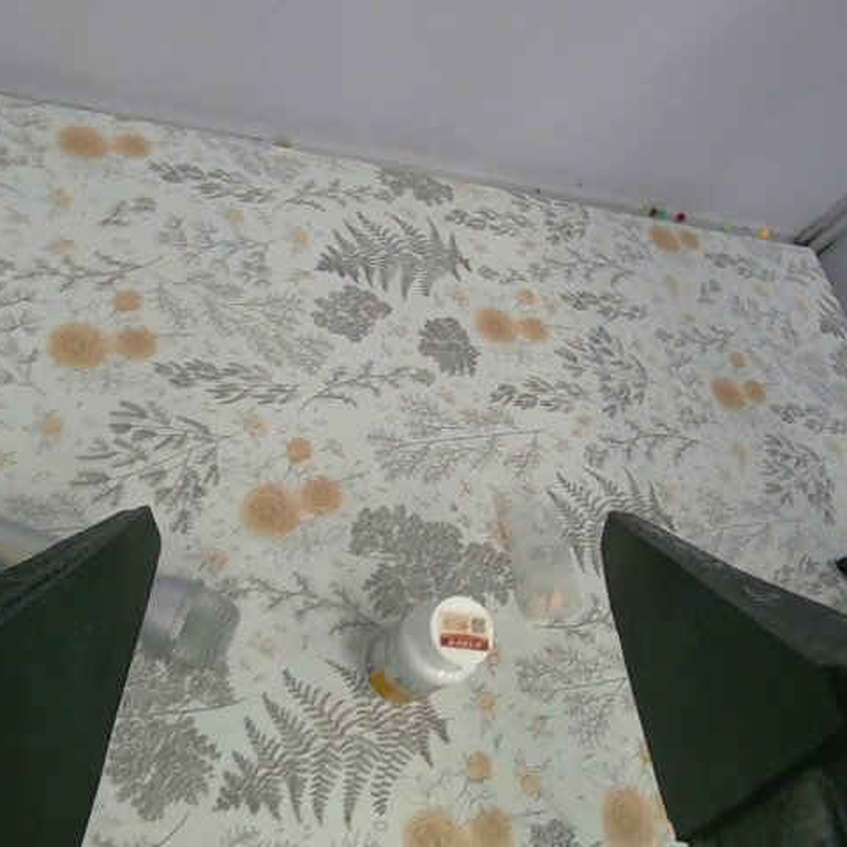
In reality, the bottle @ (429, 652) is 1.8 in wide.
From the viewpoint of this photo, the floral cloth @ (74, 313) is 21.8 in away.
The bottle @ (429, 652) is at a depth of 16.7 in.
